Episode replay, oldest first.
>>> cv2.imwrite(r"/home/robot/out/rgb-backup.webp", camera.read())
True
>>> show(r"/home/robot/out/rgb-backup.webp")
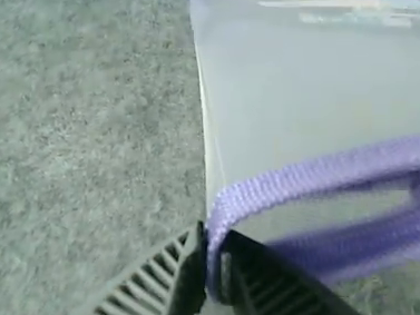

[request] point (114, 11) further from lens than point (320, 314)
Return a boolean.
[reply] true
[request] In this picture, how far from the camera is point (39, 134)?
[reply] 24.3 cm
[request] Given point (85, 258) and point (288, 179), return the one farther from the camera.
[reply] point (85, 258)
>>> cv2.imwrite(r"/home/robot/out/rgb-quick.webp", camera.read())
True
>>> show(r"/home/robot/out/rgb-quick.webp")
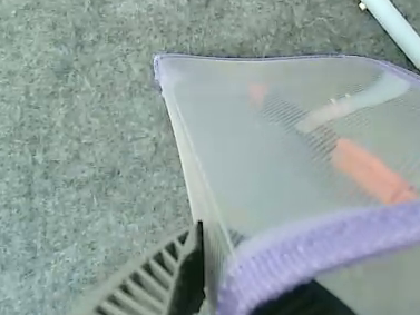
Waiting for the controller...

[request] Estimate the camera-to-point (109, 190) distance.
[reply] 24.7 cm
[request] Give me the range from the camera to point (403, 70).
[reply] 25.0 cm
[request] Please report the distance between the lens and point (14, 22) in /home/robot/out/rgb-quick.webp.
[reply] 25.0 cm
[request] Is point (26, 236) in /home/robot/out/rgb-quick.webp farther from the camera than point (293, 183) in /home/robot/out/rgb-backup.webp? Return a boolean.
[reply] true
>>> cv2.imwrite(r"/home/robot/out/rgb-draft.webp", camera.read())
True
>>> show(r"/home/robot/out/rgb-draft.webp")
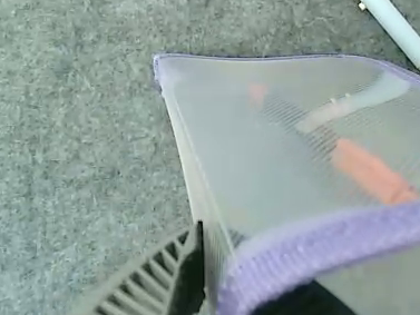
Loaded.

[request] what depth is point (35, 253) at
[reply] 24.4 cm
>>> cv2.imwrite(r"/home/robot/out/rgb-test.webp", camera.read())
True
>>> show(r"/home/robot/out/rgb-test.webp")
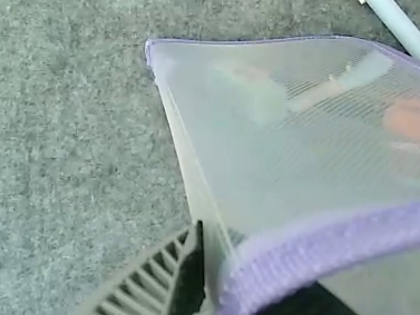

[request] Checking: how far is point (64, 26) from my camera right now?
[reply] 24.8 cm
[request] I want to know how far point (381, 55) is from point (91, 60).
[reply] 13.9 cm
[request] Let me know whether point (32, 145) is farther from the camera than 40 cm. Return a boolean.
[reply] false
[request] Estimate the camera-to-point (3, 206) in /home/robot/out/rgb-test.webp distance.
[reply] 24.4 cm
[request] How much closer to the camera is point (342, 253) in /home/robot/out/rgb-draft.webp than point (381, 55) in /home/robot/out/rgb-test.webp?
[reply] 14.5 cm
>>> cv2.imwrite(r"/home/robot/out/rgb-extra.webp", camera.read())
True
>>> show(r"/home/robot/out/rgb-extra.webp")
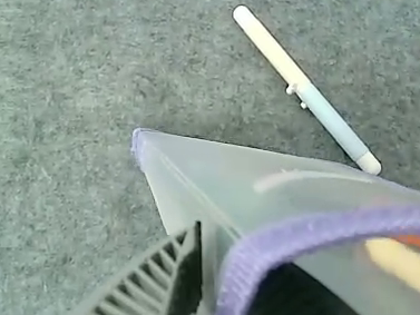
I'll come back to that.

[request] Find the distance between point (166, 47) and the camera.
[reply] 28.5 cm
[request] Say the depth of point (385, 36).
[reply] 29.9 cm
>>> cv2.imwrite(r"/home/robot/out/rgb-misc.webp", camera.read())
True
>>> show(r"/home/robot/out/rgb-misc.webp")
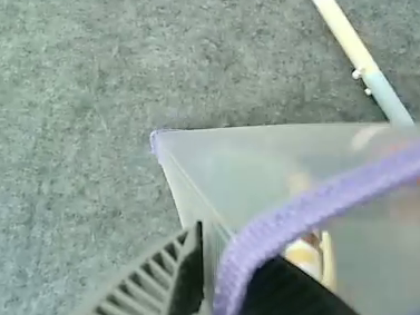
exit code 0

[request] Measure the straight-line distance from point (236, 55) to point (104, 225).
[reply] 11.3 cm
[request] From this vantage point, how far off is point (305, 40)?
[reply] 27.7 cm
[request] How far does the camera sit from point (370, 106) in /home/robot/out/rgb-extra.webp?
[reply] 29.3 cm
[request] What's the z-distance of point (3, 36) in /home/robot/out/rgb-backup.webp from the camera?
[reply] 25.9 cm
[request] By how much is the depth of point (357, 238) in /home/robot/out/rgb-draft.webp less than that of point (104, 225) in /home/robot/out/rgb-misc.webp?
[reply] 16.7 cm
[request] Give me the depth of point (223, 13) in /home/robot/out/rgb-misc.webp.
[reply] 27.4 cm
